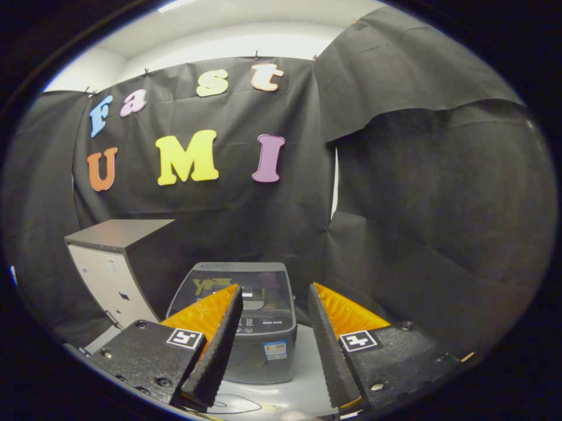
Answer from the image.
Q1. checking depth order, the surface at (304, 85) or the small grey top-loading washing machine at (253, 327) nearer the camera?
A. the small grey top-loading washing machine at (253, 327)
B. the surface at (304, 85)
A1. A. the small grey top-loading washing machine at (253, 327)

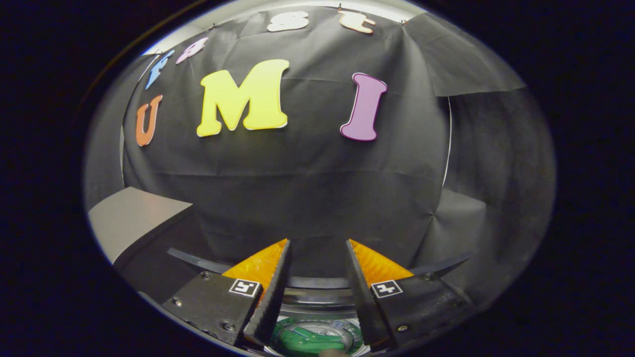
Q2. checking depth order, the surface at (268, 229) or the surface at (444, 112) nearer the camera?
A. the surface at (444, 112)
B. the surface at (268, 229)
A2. A. the surface at (444, 112)

